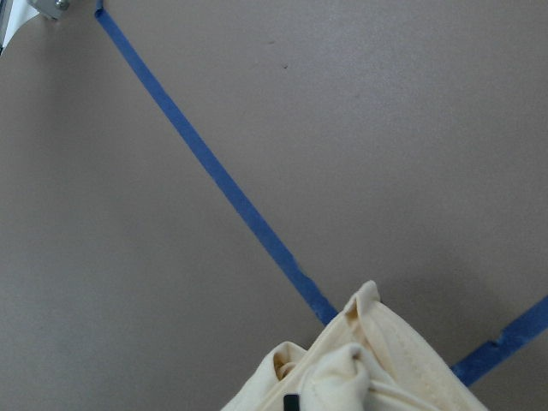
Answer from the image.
Query: How far off is the point at (163, 56) from whoever took this picture, in centimetres?
Result: 28.4
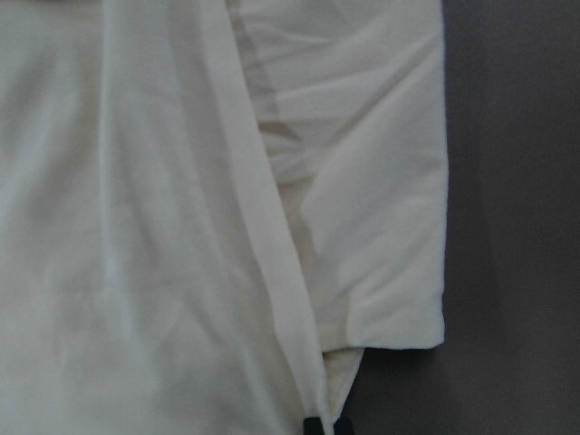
Query: How far off is the point at (477, 356) from whoever took this picture, in centimetres?
Result: 15.5
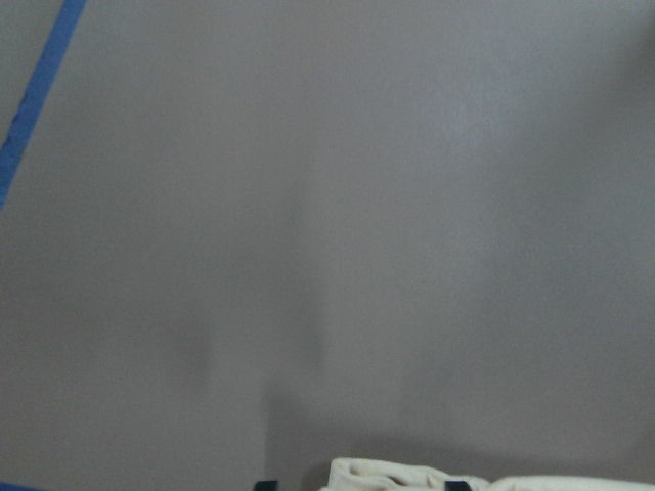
Query: How far off is the point at (610, 19) from whoever took this picture, in centimetres?
Result: 30.8
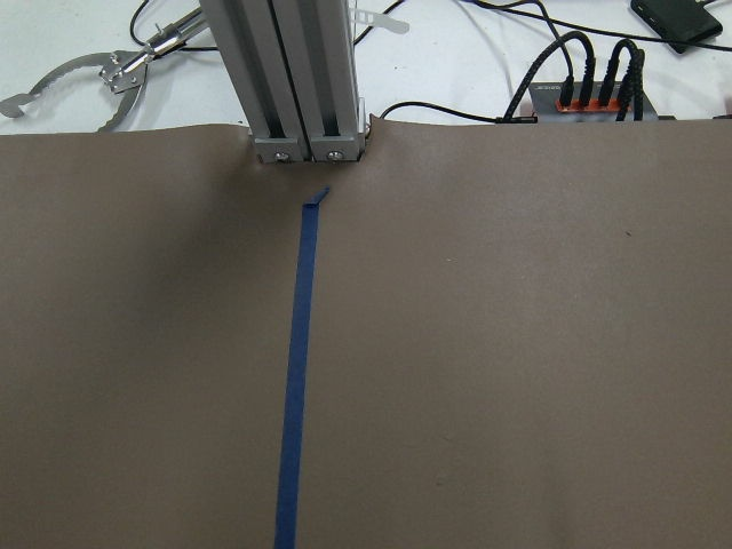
Query: How far off is the point at (526, 231) from whoever took this picture, in centimetres?
Result: 31.1
